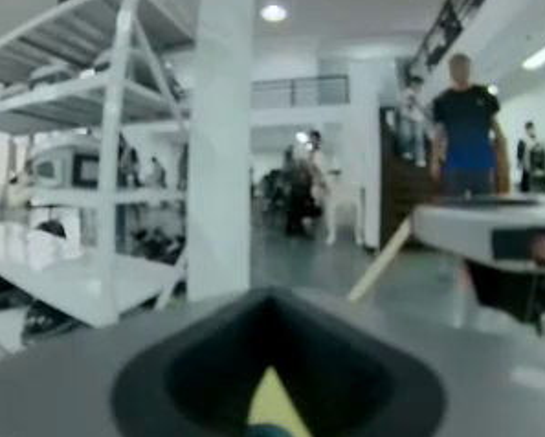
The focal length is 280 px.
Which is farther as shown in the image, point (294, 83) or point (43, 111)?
point (294, 83)

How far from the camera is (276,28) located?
224.48 inches

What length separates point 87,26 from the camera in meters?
0.994

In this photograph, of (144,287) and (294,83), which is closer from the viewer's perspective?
(144,287)

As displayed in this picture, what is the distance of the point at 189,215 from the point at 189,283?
1.035 feet

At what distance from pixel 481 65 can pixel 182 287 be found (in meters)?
4.373

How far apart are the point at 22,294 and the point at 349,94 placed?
6948mm

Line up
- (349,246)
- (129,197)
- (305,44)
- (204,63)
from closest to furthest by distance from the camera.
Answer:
(129,197), (204,63), (349,246), (305,44)

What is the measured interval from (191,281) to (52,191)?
69.8cm

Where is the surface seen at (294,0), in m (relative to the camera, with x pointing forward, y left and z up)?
(5.335, -0.585, 5.213)

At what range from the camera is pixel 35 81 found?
1.046m

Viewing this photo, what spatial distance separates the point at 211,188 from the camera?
1.183m

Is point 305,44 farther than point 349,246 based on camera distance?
Yes

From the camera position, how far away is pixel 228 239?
120.8cm

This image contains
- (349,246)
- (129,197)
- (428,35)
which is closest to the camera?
(129,197)

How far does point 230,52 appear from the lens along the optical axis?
3.587 feet

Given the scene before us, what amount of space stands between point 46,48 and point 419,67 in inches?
268.39

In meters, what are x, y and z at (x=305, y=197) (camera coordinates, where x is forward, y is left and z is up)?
(3.831, -0.459, 0.286)

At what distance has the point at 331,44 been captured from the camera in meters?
5.907

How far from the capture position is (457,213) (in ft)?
0.492

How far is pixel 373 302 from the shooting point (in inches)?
73.16

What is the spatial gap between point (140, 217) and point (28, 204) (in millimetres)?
3193

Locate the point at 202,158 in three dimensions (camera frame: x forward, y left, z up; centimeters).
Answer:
(117.1, 30.8, 25.6)
